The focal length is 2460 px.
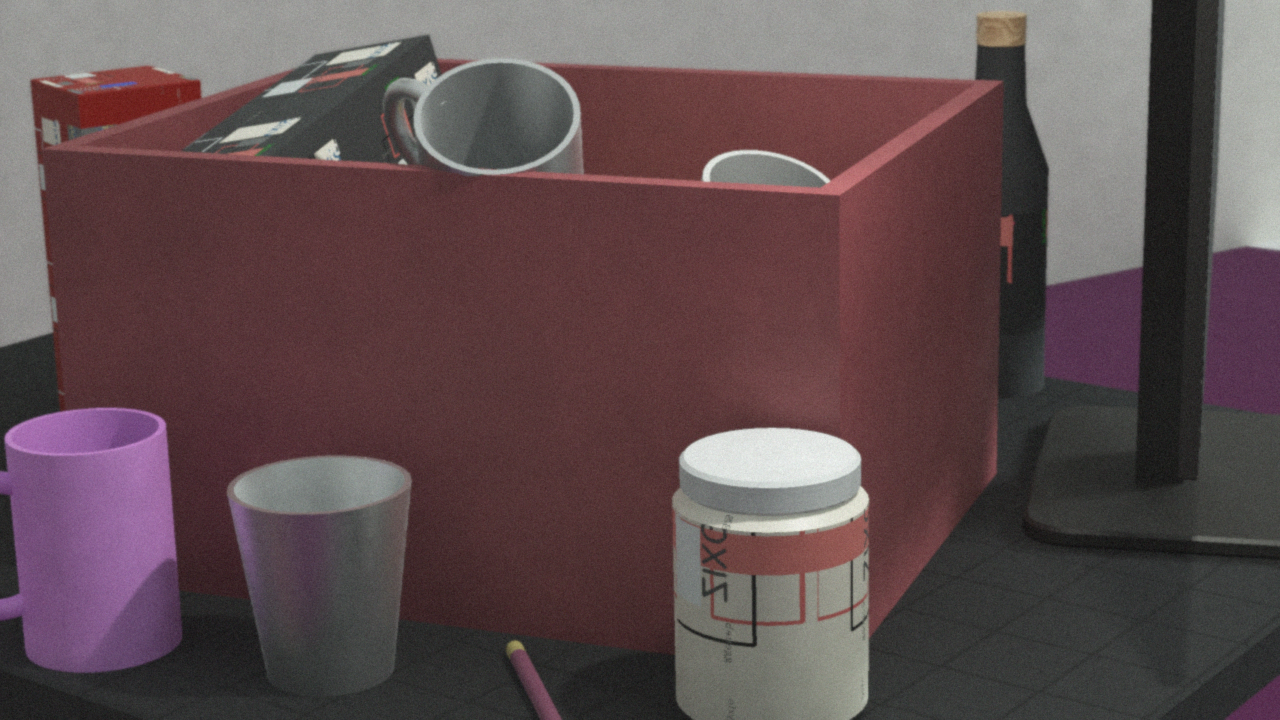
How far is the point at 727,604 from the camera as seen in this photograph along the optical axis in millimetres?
1017

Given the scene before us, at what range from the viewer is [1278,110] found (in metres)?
5.728

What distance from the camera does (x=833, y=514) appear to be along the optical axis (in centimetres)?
101.4

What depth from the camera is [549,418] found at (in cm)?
112.0

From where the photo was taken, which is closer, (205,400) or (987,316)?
(205,400)

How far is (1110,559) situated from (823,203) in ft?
0.980

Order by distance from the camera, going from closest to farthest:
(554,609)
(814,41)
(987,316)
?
1. (554,609)
2. (987,316)
3. (814,41)

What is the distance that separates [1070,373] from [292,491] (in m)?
3.791

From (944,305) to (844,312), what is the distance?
17.7 centimetres

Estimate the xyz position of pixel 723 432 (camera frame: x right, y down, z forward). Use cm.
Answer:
(3.7, 3.2, 109.0)

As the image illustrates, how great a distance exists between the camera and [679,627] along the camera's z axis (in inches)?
41.19

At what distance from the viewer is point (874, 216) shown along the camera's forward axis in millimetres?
1094

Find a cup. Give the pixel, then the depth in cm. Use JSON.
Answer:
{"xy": [324, 568], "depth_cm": 106.7}

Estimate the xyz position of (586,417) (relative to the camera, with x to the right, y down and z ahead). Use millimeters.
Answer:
(-24, 26, 1113)

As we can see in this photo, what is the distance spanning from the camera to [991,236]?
1311mm

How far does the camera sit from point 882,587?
1.158m

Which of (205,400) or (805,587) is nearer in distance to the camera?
(805,587)

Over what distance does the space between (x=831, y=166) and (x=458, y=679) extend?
0.391 m
